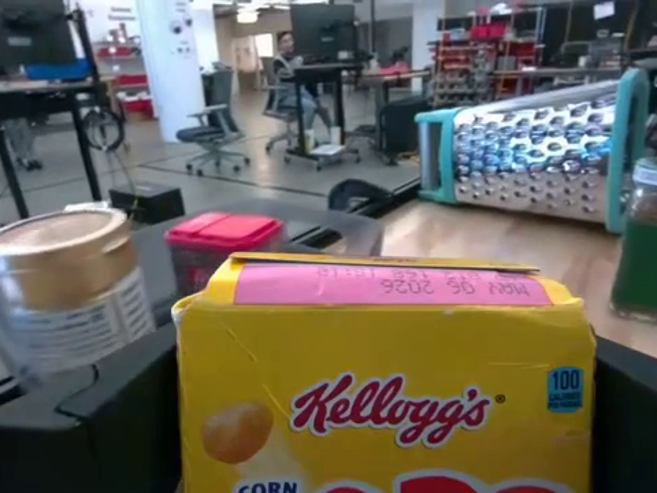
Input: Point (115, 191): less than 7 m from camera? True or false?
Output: True
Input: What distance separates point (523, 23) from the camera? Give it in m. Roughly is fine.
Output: The camera is 4.81 m from point (523, 23).
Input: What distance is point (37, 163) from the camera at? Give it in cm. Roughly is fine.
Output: That's 405 cm.
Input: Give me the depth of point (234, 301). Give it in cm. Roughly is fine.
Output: Approximately 7 cm.
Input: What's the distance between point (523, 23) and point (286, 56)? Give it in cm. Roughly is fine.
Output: roughly 271 cm
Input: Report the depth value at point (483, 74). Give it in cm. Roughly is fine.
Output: I'd estimate 489 cm.
